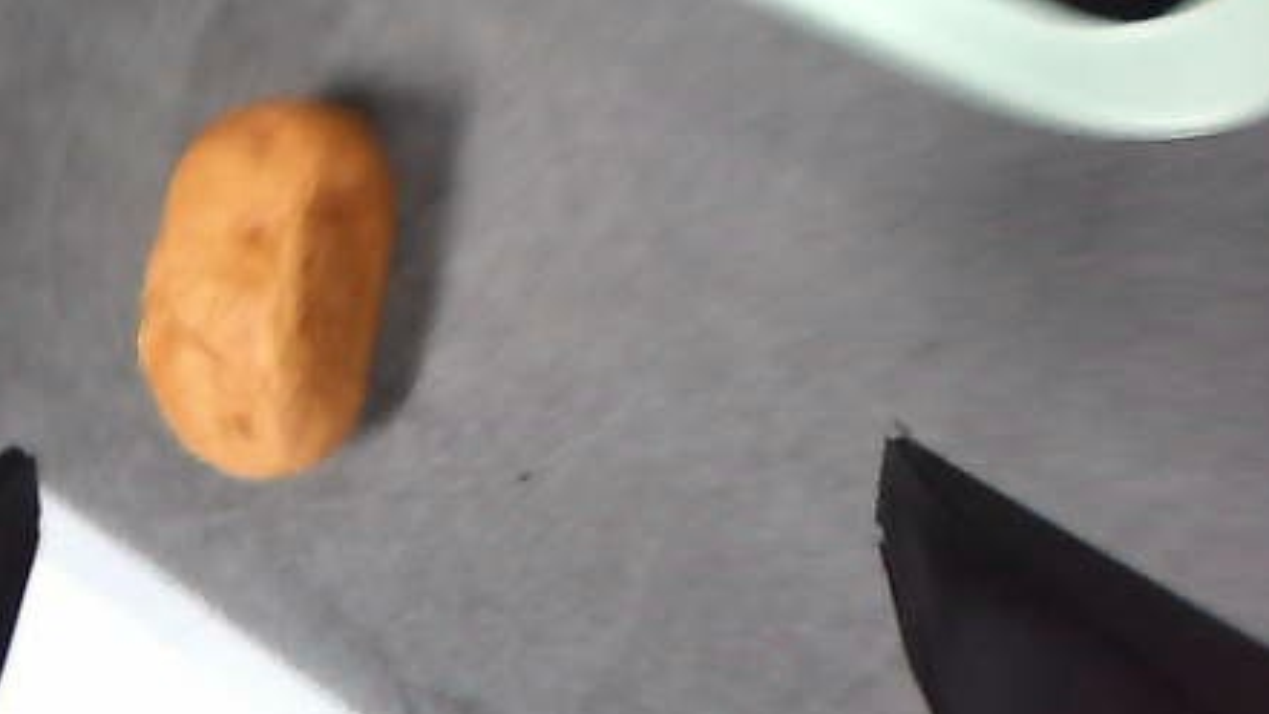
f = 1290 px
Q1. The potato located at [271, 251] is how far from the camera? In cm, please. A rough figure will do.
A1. Roughly 29 cm.

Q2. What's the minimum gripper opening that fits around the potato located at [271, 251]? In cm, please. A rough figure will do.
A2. Roughly 6 cm.

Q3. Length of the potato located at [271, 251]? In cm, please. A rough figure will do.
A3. Roughly 9 cm.

